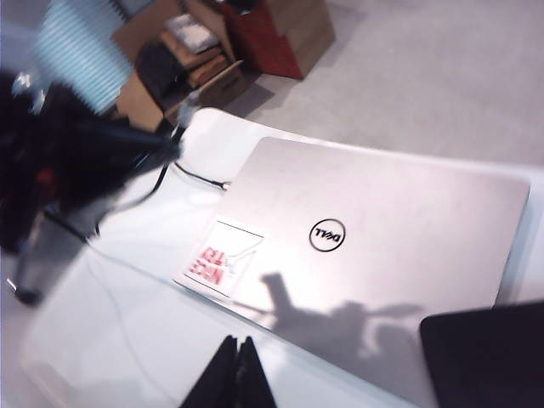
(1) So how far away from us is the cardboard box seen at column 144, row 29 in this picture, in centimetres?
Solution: 202.9
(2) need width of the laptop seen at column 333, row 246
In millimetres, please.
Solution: 321
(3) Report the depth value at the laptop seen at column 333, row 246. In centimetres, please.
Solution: 40.0
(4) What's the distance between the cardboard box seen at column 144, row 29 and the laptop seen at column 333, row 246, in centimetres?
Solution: 202.9
